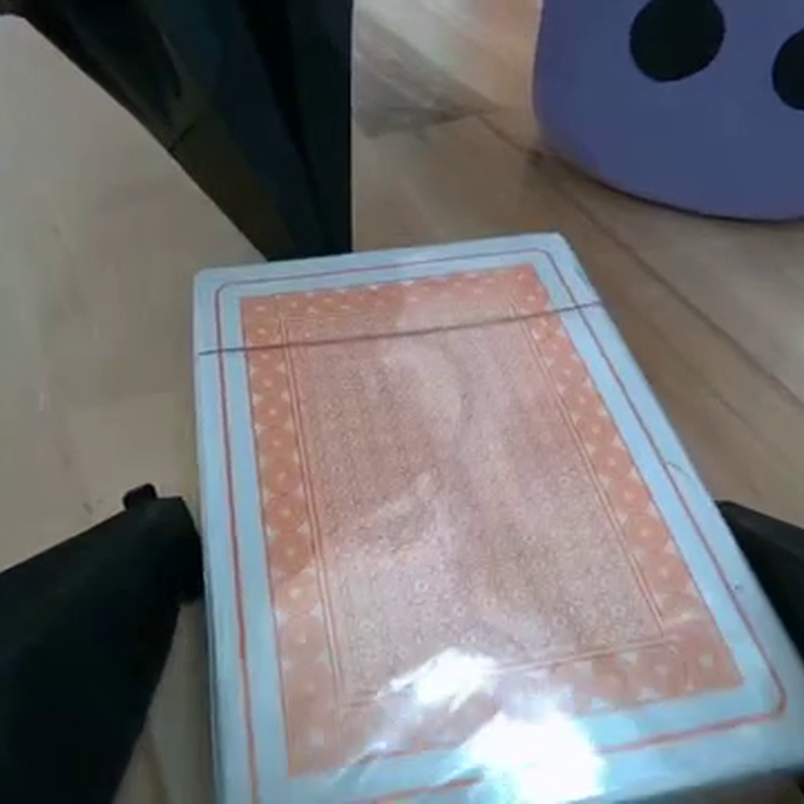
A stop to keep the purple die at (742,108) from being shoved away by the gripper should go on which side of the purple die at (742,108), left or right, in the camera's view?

right

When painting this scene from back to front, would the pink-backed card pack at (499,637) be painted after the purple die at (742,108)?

yes

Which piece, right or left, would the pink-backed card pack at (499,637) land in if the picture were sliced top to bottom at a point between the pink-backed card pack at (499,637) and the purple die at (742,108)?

left

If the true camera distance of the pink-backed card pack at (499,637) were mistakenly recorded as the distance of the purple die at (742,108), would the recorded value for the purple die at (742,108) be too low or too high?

too low

